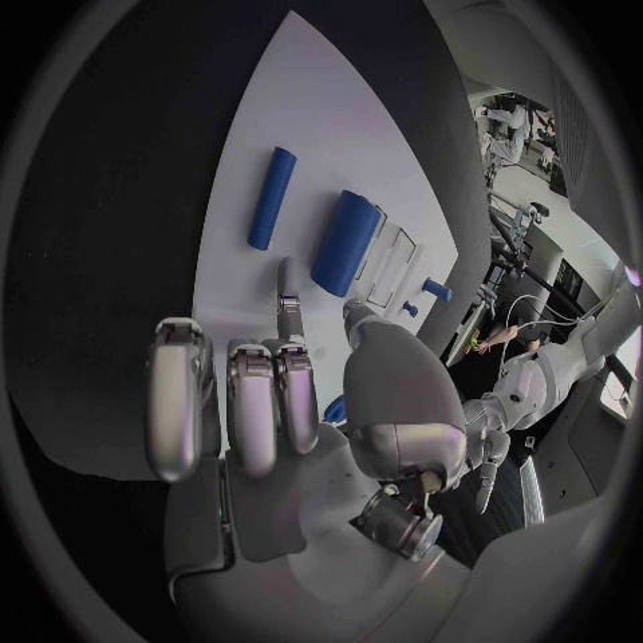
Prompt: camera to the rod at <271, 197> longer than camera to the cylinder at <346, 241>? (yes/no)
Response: no

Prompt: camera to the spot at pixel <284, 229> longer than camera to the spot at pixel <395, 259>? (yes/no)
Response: no

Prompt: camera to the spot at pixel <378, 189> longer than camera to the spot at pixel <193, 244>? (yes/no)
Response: yes

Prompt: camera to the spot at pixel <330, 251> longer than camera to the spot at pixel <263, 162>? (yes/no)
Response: yes

